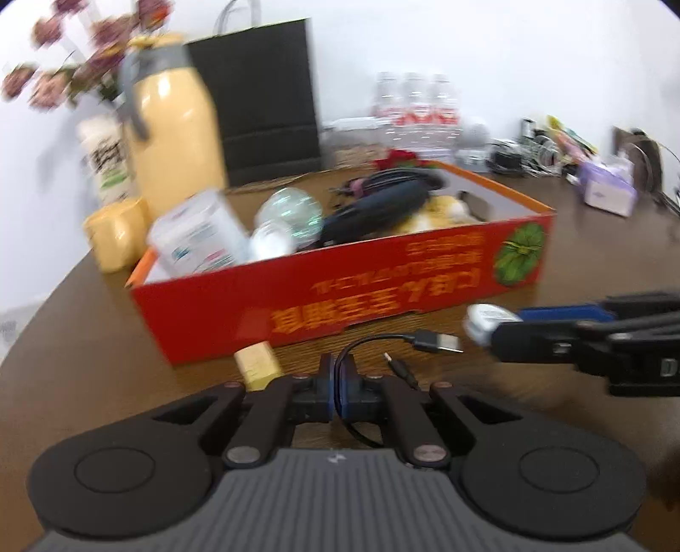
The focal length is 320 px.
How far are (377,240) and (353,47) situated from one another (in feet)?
1.927

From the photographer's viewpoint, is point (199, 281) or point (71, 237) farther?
point (71, 237)

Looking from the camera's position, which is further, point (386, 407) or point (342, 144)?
point (342, 144)

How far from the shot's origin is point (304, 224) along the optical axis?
0.308 meters

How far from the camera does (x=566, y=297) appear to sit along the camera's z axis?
23.5 centimetres

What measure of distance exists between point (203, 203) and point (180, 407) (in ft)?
0.580

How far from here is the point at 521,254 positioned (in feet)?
0.754

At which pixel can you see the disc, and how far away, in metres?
[489, 316], 0.152 metres

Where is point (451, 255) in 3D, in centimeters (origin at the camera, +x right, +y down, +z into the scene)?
(7.9, -1.9, 21.1)

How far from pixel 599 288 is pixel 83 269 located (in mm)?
686

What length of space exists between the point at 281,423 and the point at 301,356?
5.29 inches

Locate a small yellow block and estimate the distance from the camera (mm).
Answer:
(257, 365), 190 mm

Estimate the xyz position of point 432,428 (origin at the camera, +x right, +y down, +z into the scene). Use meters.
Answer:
(0.023, 0.036, 0.070)

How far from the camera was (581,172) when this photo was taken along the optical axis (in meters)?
0.503

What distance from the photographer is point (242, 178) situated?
534mm

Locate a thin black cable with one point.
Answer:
(366,338)

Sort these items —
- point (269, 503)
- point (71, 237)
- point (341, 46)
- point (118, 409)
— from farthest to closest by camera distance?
1. point (71, 237)
2. point (341, 46)
3. point (118, 409)
4. point (269, 503)

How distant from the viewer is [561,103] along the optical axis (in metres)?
0.648

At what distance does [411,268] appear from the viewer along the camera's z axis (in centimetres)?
20.8

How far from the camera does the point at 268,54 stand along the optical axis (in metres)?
0.432

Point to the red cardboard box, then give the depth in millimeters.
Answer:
(340, 297), 207 millimeters
